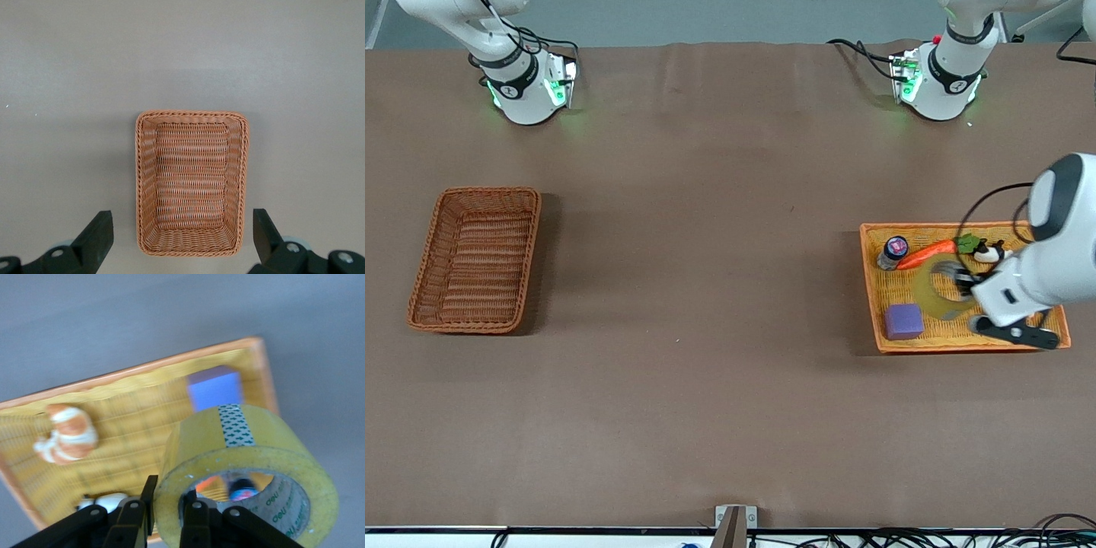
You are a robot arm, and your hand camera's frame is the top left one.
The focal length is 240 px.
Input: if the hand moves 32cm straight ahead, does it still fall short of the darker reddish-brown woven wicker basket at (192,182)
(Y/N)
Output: Y
